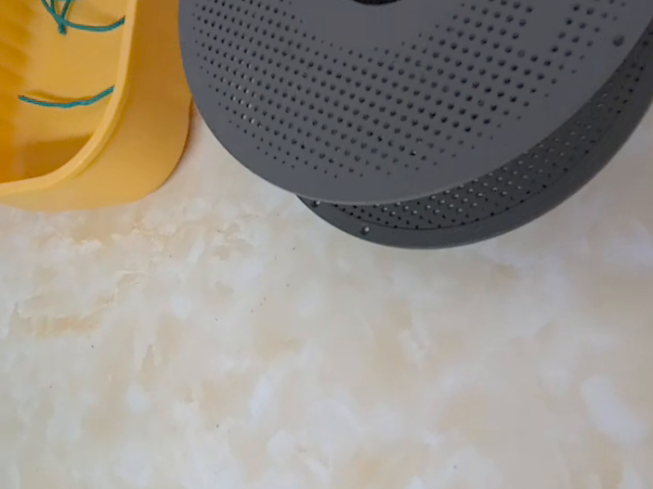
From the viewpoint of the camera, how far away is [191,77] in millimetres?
269

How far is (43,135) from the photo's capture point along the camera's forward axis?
40.3 cm

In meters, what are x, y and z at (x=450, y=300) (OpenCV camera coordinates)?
(0.053, 0.023, 0.266)

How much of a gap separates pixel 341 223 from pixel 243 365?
0.264 ft

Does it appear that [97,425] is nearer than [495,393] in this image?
No

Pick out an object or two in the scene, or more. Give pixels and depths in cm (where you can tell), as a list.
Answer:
- perforated grey spool [409,51]: 22.5 cm
- orange bin [42,176]

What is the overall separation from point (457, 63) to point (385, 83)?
26 mm

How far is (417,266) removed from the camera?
0.904 feet

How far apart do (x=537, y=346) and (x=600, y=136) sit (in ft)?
0.272

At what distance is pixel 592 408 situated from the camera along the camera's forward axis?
232mm

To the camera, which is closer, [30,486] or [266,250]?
[266,250]

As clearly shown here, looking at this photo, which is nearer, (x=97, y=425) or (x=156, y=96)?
(x=156, y=96)

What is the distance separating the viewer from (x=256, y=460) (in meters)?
0.288

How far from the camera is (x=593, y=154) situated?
251mm

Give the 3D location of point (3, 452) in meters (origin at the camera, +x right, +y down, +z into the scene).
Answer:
(-0.189, 0.115, 0.361)

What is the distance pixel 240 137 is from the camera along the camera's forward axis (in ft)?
0.820

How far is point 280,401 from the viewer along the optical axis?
11.42 inches
